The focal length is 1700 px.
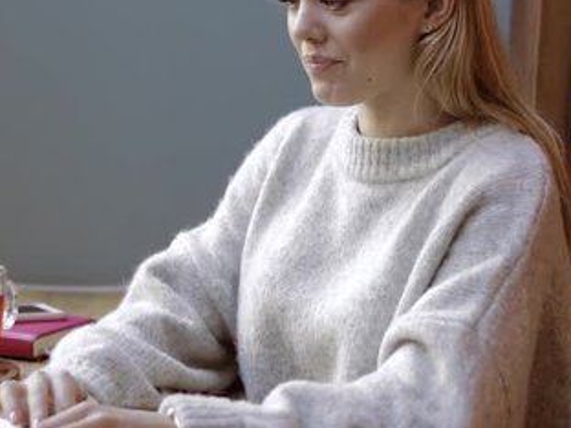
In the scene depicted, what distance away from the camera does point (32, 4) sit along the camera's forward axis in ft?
8.81

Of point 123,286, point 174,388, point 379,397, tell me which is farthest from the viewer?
point 123,286

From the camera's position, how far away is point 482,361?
140 centimetres

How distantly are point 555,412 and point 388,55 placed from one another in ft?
1.24

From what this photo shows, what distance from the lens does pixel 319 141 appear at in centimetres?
179

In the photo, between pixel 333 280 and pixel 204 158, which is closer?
pixel 333 280

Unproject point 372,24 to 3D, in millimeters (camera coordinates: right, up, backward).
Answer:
(82, 179, -1603)

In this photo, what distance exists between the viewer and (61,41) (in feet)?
8.86

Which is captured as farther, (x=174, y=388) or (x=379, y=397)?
(x=174, y=388)

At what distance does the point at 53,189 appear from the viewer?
2.73 m

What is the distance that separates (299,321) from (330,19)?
29 centimetres

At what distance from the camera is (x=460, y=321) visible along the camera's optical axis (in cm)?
142

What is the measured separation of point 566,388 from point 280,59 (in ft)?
4.03

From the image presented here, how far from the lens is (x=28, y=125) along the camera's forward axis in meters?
2.71

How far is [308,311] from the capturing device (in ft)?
5.38

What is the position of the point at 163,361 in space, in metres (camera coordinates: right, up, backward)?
(-0.12, -0.14, -1.62)

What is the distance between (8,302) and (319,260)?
364 mm

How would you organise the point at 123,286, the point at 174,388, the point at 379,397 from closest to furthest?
1. the point at 379,397
2. the point at 174,388
3. the point at 123,286

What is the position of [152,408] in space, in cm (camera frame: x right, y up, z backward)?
(-12, -18, -157)

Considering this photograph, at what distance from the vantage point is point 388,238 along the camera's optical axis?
1.61 meters

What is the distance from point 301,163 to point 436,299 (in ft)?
1.23

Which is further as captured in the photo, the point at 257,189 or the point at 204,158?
the point at 204,158

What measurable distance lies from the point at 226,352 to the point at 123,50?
42.0 inches
